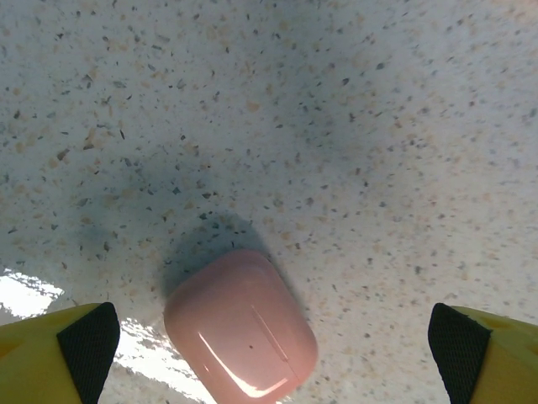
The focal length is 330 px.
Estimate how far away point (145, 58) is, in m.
0.118
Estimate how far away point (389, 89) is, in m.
0.146
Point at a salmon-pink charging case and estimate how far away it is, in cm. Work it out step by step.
Pixel: (236, 324)
Endpoints: (190, 367), (293, 299)
Span in pixels = √((293 − 190)² + (367 − 299)²) = 123 px
True span ≈ 4.4 cm
Depth = focal length × true span ÷ span in pixels = 330 × 4.4 ÷ 123 = 11.8 cm
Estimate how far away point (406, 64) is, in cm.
14.8
